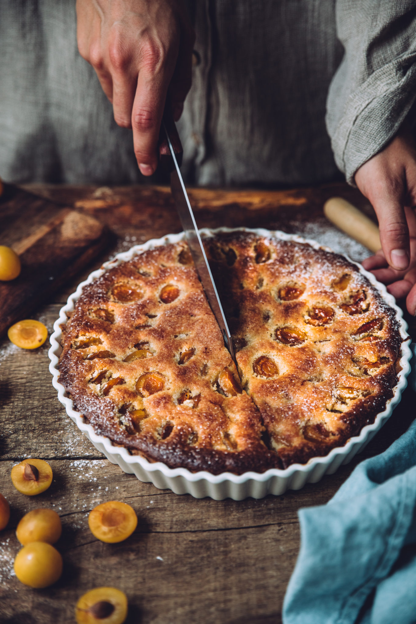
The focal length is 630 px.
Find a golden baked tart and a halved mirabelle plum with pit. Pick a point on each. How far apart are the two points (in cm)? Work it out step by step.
Golden baked tart: pixel (193, 373), depth ≈ 47.0 cm
Halved mirabelle plum with pit: pixel (112, 522), depth ≈ 42.4 cm
Difference across the image ≈ 11.0 cm
Depth difference = 47.0 - 42.4 = 4.6 cm
Total distance = √(difference across the image² + depth difference²) = √(11.0² + 4.6²) = 11.9 cm
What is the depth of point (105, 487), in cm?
45.6
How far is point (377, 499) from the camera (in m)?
0.385
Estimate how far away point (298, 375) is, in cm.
46.7
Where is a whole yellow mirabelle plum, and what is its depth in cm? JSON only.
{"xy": [38, 565], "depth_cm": 39.7}
